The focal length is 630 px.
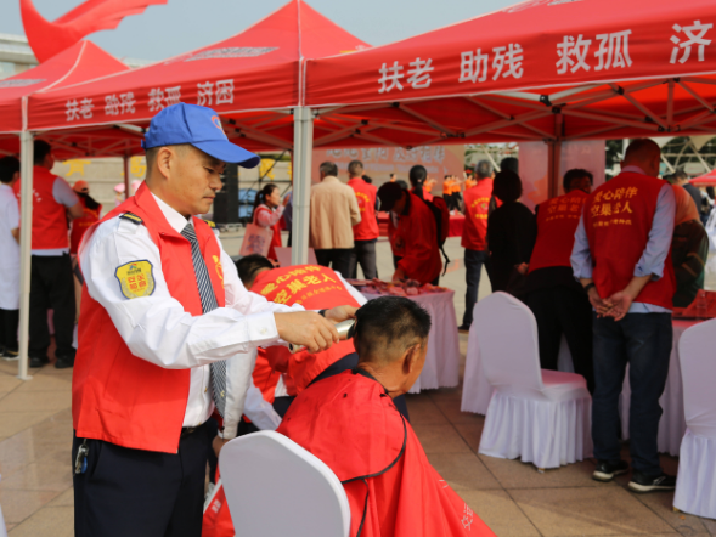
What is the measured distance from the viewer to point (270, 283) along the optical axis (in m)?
2.58

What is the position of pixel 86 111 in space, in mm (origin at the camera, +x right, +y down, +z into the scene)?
(-2072, -1203, 4805)

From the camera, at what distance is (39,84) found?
233 inches

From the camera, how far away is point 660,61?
8.43 ft

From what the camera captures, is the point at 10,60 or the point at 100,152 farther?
the point at 10,60

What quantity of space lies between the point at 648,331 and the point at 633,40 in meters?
1.43

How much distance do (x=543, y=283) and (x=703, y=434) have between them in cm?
143

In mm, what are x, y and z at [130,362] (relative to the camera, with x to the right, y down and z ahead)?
(-528, 219, 1460)

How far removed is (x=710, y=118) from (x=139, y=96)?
171 inches

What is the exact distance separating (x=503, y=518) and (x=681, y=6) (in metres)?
2.39

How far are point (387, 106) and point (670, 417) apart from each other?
2760 mm

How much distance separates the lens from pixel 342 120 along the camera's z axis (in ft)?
19.6

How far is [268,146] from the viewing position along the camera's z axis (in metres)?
8.08

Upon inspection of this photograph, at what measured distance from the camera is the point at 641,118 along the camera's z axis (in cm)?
518

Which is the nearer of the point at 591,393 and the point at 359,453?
the point at 359,453

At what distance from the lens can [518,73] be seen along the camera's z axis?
2947 mm

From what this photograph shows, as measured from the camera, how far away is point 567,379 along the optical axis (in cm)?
376

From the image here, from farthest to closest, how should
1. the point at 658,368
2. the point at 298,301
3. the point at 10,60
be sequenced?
the point at 10,60 → the point at 658,368 → the point at 298,301

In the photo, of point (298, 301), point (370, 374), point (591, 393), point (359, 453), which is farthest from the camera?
point (591, 393)

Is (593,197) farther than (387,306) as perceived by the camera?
Yes

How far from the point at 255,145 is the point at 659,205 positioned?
18.7 feet

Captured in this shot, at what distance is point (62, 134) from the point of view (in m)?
6.42

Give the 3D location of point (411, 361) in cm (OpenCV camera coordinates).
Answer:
(15, 26, 179)
